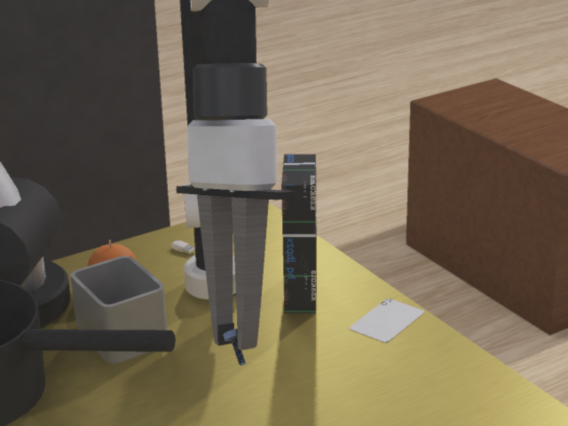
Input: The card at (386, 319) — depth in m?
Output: 1.41
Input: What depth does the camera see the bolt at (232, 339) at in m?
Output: 0.93
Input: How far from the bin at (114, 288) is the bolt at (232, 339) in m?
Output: 0.51
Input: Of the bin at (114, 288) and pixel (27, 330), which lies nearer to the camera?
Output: pixel (27, 330)
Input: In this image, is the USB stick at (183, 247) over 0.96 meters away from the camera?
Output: Yes.
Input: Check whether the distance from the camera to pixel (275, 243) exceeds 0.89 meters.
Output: Yes.
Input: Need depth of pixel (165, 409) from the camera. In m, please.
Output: 1.25
